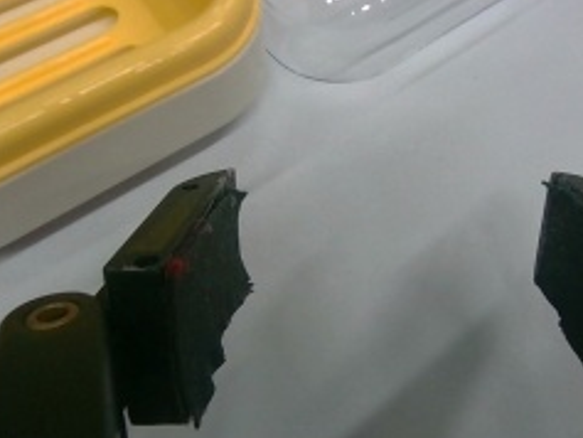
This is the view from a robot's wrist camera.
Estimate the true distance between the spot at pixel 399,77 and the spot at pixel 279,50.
35mm.
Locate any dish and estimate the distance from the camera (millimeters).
6,47, 143mm
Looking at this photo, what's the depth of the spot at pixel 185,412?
76mm.
